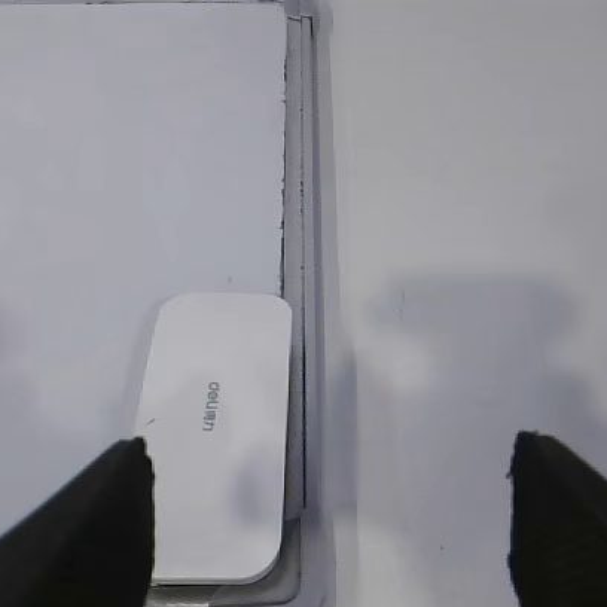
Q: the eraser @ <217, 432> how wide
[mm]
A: Around 56 millimeters
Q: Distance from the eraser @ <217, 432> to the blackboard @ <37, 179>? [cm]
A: Around 22.4 centimeters
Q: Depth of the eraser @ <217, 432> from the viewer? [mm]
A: Around 287 millimeters
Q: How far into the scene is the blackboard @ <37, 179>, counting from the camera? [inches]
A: Around 16.6 inches
